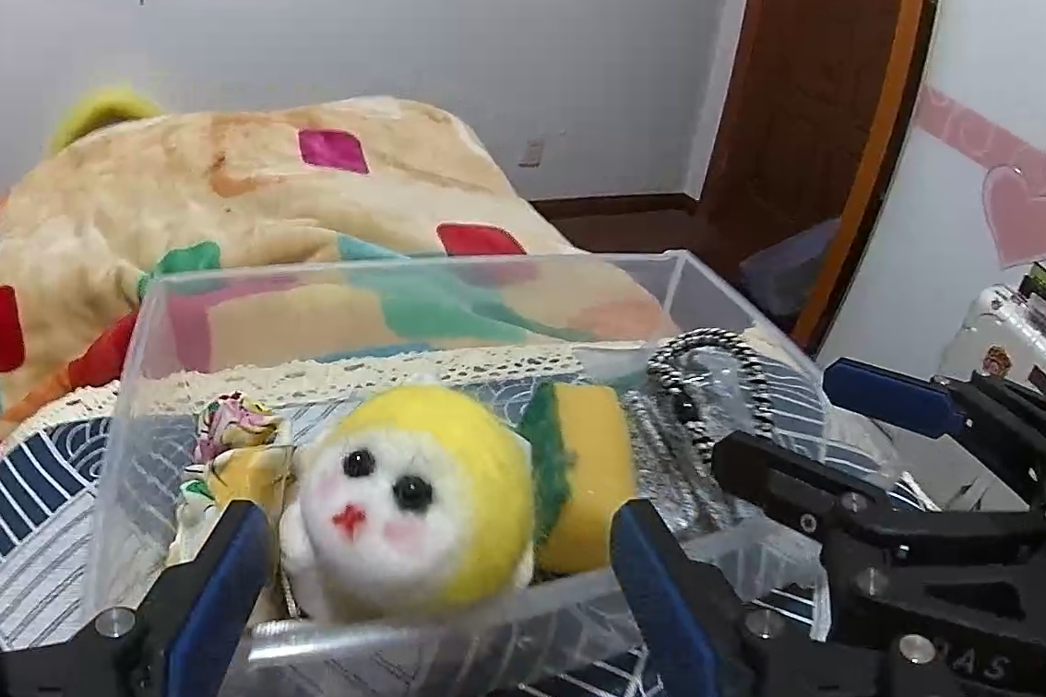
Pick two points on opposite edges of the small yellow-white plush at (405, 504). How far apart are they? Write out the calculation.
Actual size ≈ 4.6 cm
Endpoints: (396, 388), (414, 614)
Size in pixels = √((414 − 396)² + (614 − 388)²) = 227 px
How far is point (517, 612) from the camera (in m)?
0.111
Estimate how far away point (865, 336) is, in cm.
107.6
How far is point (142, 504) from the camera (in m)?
0.141
